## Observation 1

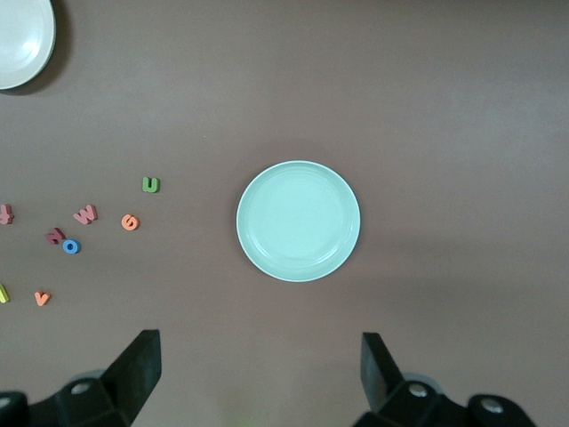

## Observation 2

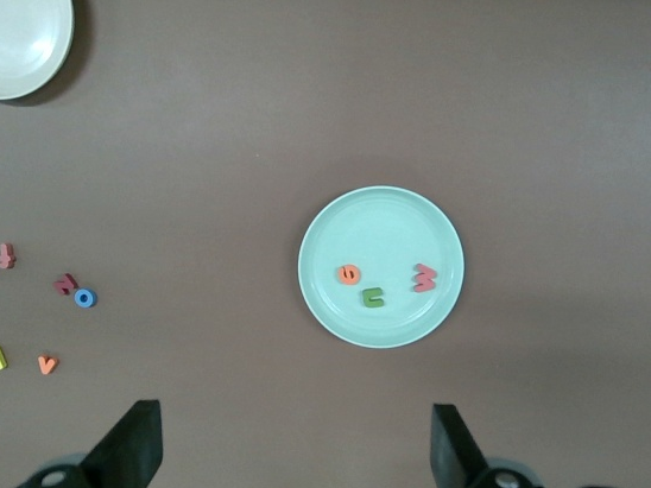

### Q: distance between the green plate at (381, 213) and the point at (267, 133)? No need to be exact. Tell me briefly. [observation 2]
That's roughly 17 centimeters.

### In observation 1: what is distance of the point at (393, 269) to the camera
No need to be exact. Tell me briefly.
Depth: 59 centimeters.

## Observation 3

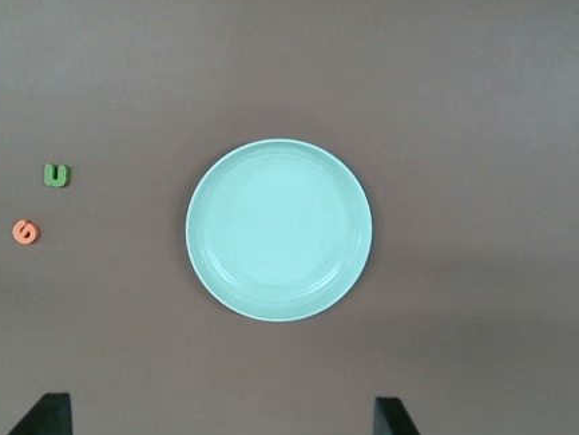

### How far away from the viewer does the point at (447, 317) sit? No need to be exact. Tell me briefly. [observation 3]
It's about 60 centimeters away.

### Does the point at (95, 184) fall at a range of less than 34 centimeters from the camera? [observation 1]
Nope.

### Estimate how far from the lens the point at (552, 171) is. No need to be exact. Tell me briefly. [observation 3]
Estimated at 58 centimeters.

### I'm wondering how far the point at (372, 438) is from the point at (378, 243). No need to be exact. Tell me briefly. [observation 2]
Close to 27 centimeters.

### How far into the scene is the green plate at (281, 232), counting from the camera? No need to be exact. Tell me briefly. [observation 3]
About 57 centimeters.

